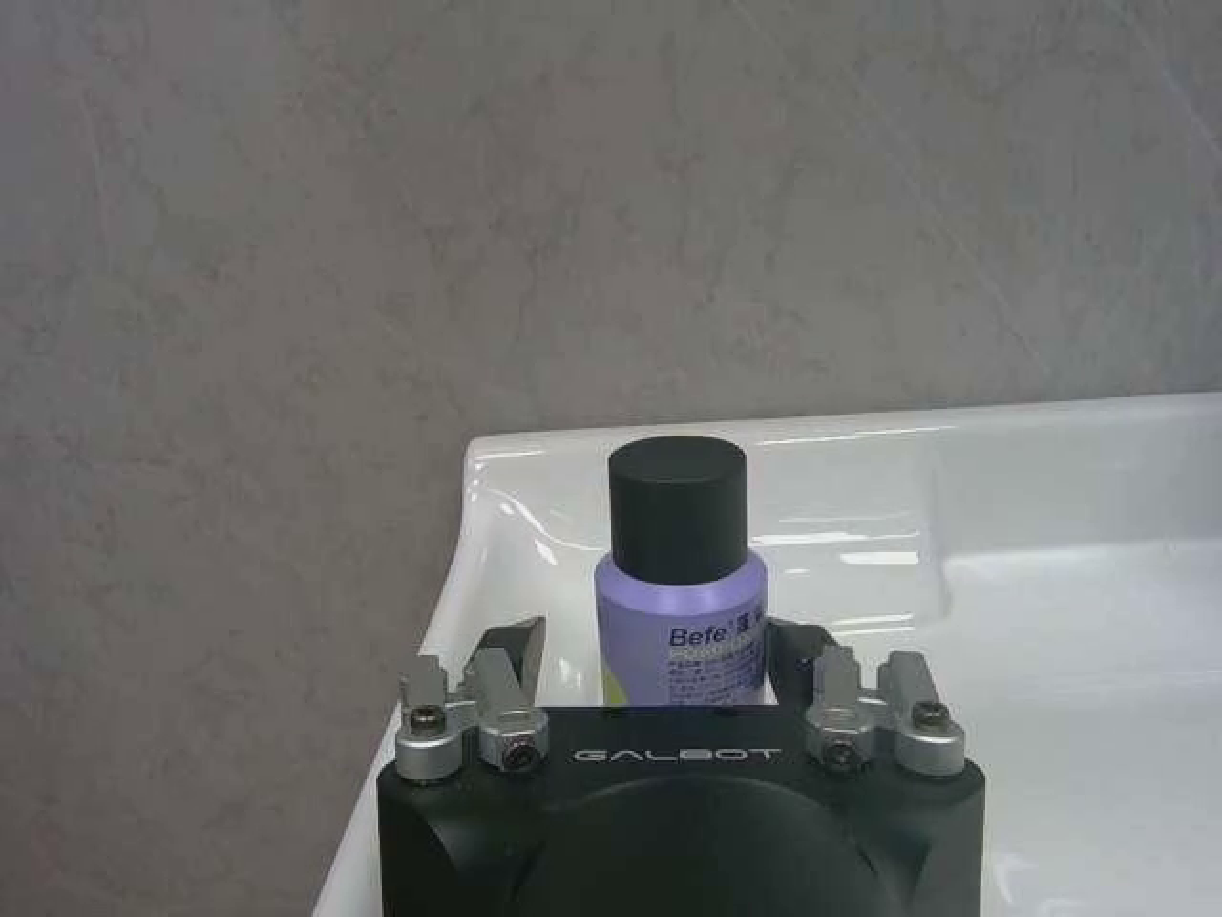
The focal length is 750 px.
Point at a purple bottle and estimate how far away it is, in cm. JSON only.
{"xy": [680, 587], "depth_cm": 17.9}
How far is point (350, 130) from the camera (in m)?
0.320
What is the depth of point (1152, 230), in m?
0.339
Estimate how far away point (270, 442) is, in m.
0.373
